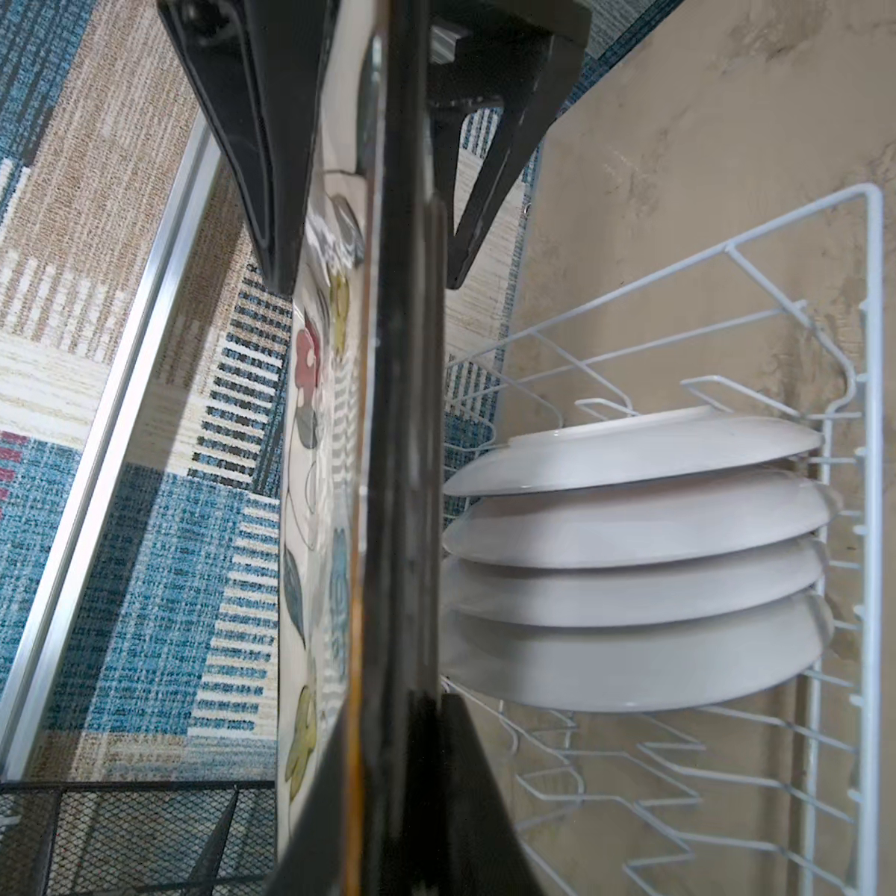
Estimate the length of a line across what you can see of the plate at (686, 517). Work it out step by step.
Actual size ≈ 3.0 cm
Opposite edges: (636, 483), (645, 563)
Apparent size = √((645 − 636)² + (563 − 483)²) = 81 px
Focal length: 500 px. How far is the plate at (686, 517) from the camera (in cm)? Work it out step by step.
Depth = focal length × actual size ÷ apparent size = 500 × 3.0 ÷ 81 = 18.5 cm
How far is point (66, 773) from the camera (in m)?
0.422
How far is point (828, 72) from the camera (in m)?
0.338
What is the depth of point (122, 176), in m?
0.477
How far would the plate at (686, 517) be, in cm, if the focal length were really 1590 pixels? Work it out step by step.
Depth = focal length × actual size ÷ apparent size = 1590 × 3.0 ÷ 81 = 58.9 cm
